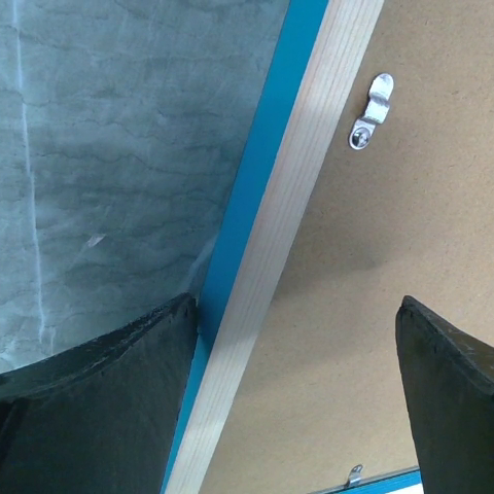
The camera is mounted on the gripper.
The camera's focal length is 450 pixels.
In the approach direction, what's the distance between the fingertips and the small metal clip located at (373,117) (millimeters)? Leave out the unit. 37
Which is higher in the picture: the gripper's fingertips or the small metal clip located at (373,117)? the small metal clip located at (373,117)
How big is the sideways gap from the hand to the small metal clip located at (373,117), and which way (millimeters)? 24 right
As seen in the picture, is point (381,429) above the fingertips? no
